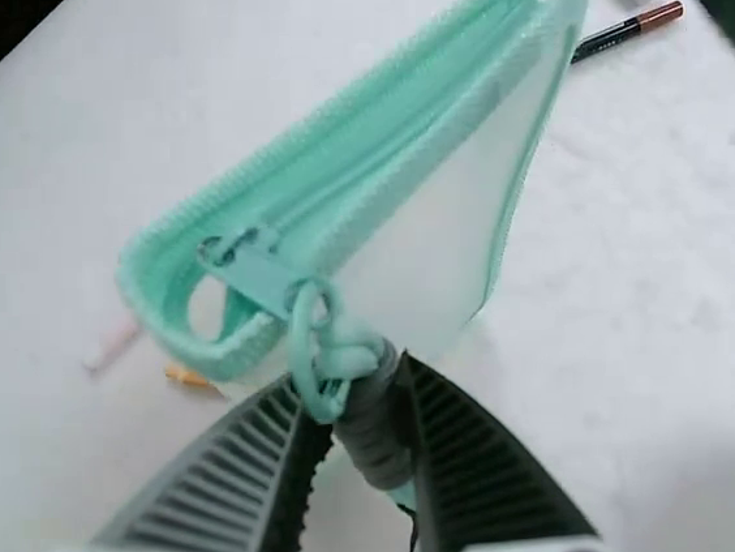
Input: Which one is closer up, the spot at pixel (680,256) or the spot at pixel (176,1)?
Output: The spot at pixel (680,256).
Input: is the spot at pixel (433,435) nearer to camera compared to the spot at pixel (581,218)
Output: Yes.
Input: Estimate the distance that separates the spot at pixel (245,129) and the spot at pixel (680,256).
Output: Approximately 9.7 inches.
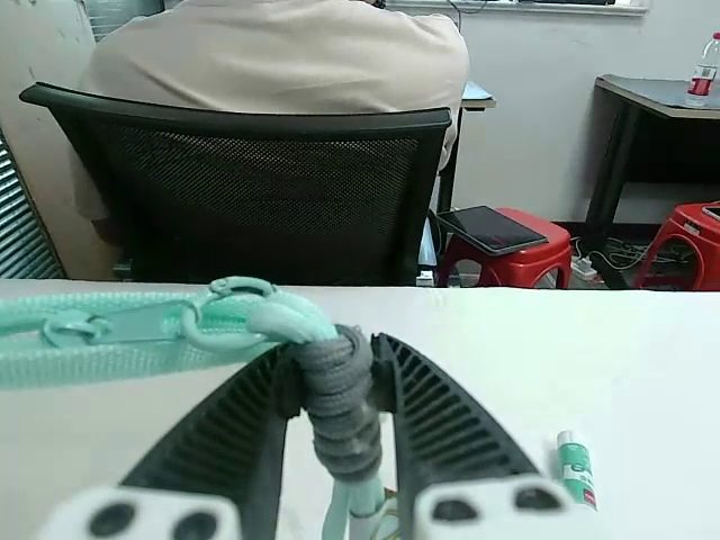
Input: Which one is closer up, the spot at pixel (671,189) or the spot at pixel (647,347)?
Output: The spot at pixel (647,347).
Input: is the spot at pixel (338,459) nearer to camera compared to the spot at pixel (244,414)
Output: No.
Input: Estimate the distance that separates the spot at pixel (647,347) and the spot at pixel (671,189).
Output: Approximately 77.2 inches.
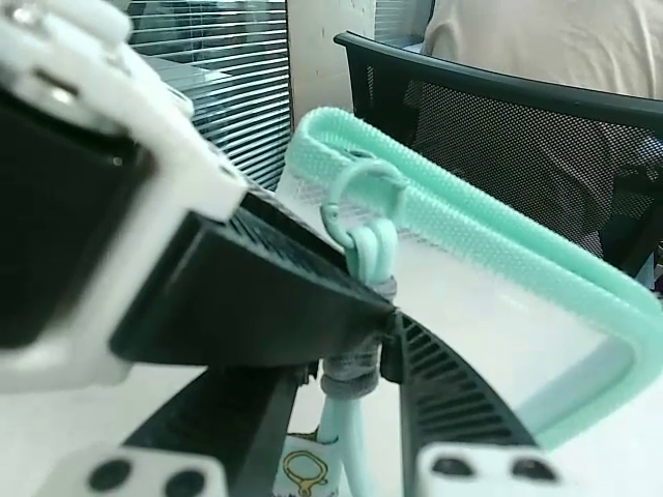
Input: Which one is closer up, the spot at pixel (448,331) or the grey knot at (352,385)?
Output: The grey knot at (352,385).
Input: is the spot at pixel (303,416) nearer to camera compared to the spot at pixel (438,410)
Output: No.
Input: Estimate the distance that separates the spot at pixel (281,407) and the grey knot at (352,385).
Output: Approximately 1.7 inches.
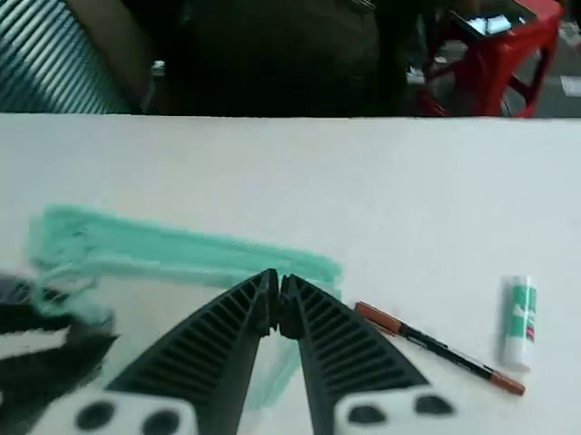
Input: Which one is closer up, the brown-tipped pencil at (435,350) or the spot at pixel (257,321)?
Output: The spot at pixel (257,321).
Input: is the glue stick at (519,322) nearer to camera compared to the spot at pixel (187,144)
Output: Yes.
Input: Estimate the distance that separates the glue stick at (519,322) and the brown-tipped pencil at (435,350).
Output: Approximately 2.8 inches.
